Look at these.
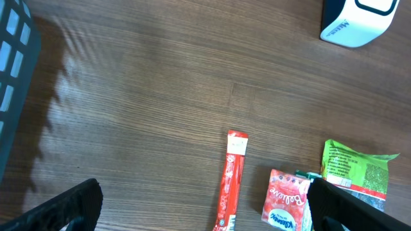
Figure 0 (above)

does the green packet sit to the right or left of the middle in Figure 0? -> Right.
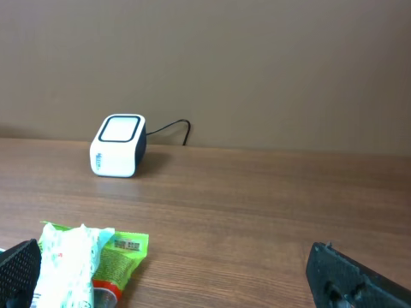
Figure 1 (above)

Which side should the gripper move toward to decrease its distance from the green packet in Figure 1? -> Left.
